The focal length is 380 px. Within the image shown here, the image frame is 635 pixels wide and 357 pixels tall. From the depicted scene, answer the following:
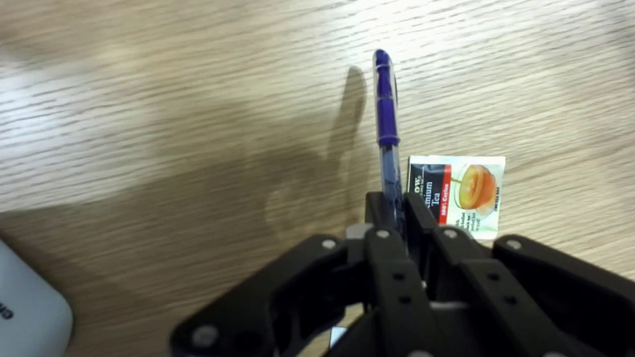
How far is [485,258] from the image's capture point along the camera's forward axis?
0.111 metres

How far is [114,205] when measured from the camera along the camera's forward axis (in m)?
0.237

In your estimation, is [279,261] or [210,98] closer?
[279,261]

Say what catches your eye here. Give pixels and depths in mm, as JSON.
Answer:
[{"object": "pen", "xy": [387, 111], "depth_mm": 173}]

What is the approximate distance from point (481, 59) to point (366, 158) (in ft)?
0.303

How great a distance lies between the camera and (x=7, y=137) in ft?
0.735

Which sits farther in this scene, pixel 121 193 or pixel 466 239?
pixel 121 193

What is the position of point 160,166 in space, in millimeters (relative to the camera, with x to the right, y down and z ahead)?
(-95, -7, 234)

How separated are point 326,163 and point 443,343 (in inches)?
6.79

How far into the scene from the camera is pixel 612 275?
0.105m

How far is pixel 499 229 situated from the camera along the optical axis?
25.9cm

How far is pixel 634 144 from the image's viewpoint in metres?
0.252

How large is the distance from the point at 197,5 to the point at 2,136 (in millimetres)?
135

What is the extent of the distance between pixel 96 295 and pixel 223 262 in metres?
0.083

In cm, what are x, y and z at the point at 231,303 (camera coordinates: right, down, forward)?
(-2.1, 3.1, 9.4)

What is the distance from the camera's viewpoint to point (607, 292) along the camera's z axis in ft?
0.317

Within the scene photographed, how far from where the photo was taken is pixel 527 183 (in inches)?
9.95
